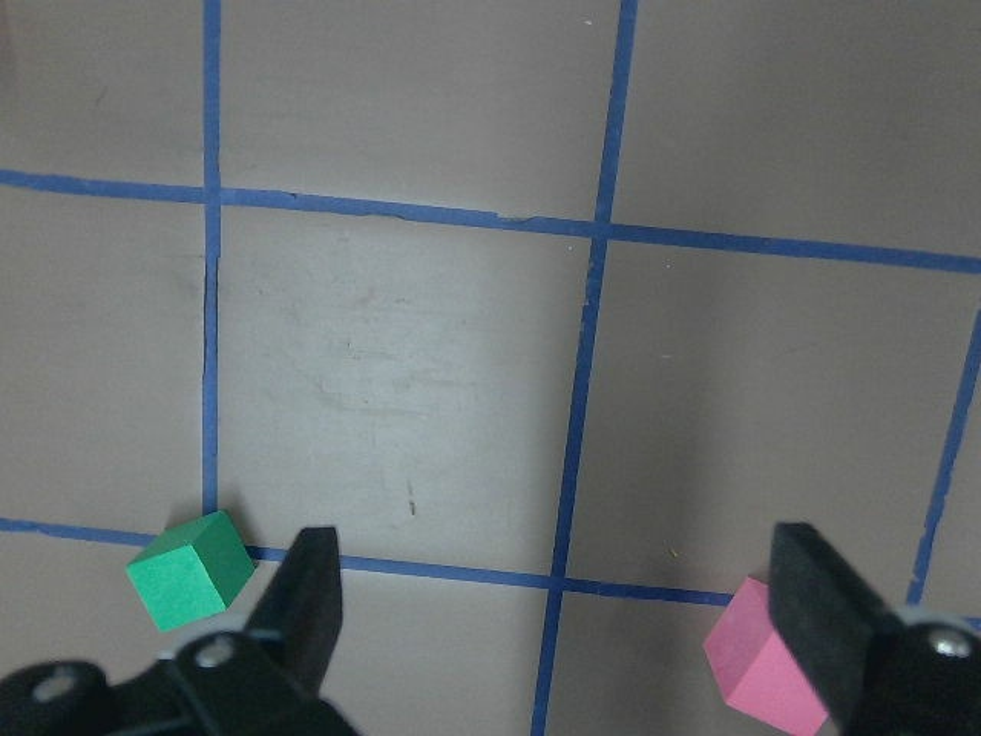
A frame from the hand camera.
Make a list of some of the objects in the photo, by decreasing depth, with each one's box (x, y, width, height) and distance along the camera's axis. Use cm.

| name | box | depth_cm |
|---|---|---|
| green cube | [127, 511, 127, 119] | 44.0 |
| pink cube | [704, 578, 124, 158] | 43.3 |

